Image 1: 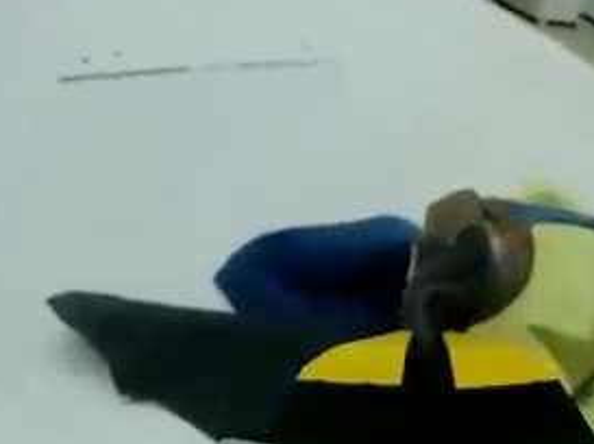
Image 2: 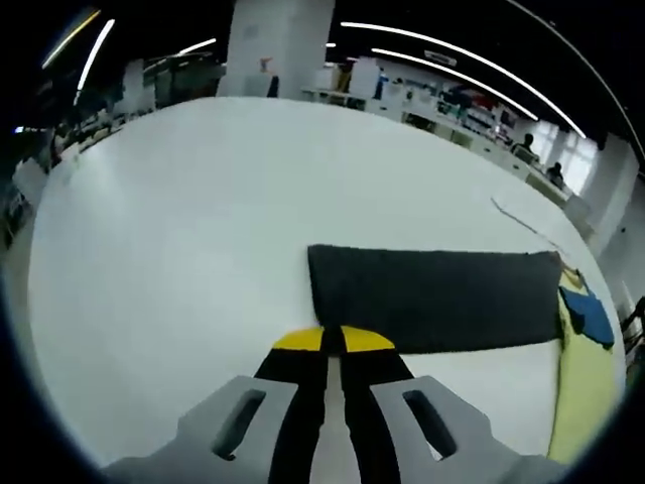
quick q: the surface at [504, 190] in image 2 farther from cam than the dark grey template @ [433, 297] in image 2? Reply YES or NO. YES
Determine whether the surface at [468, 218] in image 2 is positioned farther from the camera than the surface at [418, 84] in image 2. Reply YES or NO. NO
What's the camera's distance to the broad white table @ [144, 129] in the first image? 32.2 cm
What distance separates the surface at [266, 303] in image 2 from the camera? 13.7 cm
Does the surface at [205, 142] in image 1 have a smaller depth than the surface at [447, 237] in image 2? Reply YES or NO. NO
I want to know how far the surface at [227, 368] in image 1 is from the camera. 19.4 cm
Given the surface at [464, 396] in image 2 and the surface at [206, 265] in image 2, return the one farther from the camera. the surface at [206, 265] in image 2
